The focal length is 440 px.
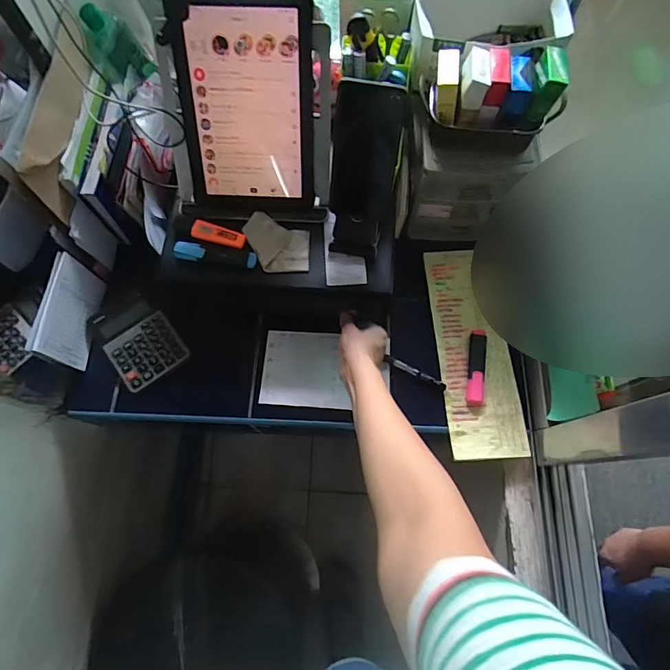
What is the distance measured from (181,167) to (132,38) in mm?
288

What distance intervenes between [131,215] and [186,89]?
0.21 metres

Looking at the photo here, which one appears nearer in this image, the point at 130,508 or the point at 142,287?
the point at 142,287

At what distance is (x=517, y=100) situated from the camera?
0.54 metres

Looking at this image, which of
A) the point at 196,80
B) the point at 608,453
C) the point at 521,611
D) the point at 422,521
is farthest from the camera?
the point at 196,80

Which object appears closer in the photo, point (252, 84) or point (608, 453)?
point (608, 453)

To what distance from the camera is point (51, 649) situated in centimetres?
66.9

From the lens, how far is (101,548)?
80.0cm

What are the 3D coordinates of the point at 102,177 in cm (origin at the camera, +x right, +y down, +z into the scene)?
(-33.5, -22.8, 63.6)

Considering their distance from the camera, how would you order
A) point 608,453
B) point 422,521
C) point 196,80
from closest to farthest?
1. point 422,521
2. point 608,453
3. point 196,80

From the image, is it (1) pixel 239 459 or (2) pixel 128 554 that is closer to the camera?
(2) pixel 128 554

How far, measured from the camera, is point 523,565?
60.4 centimetres

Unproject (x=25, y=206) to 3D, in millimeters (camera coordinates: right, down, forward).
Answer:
(-491, -205, 699)

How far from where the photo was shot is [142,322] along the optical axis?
685 millimetres

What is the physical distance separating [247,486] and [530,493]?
0.97 meters

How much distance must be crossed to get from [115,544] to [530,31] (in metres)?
1.13

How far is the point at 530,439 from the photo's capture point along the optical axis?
646 millimetres

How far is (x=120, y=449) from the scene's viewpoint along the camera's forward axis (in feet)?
2.69

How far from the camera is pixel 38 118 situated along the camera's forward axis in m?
0.56

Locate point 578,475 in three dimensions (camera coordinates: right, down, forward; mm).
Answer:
(355, 205, 641)

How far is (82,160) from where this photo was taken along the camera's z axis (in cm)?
63.3

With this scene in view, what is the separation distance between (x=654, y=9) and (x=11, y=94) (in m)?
0.97

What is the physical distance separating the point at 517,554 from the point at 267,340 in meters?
0.47
